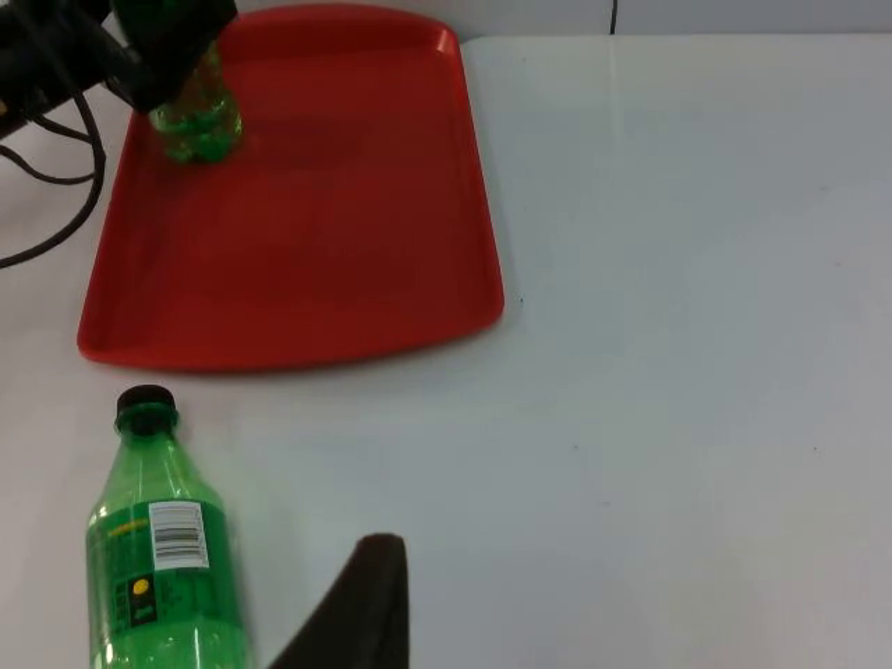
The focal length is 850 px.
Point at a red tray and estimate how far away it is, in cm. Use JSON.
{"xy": [336, 243], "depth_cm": 57.2}
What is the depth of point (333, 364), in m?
0.51
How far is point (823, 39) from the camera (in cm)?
70.8
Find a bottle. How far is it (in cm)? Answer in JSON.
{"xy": [159, 560], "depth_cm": 37.1}
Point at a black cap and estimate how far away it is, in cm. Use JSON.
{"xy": [134, 396], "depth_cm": 44.3}
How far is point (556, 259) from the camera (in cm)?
55.5
